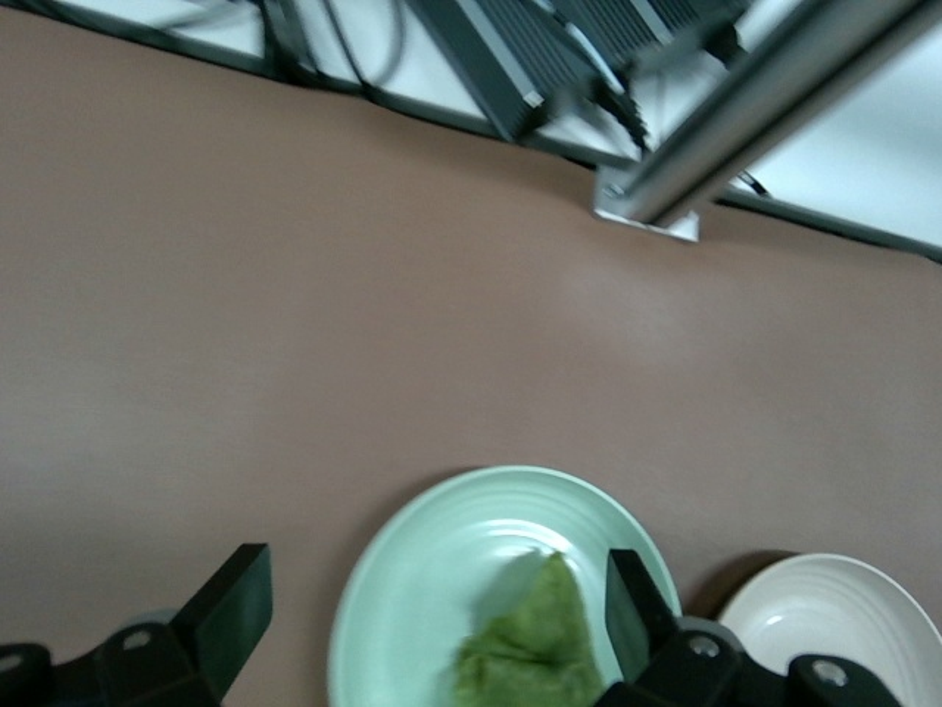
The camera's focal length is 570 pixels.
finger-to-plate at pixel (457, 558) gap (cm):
17
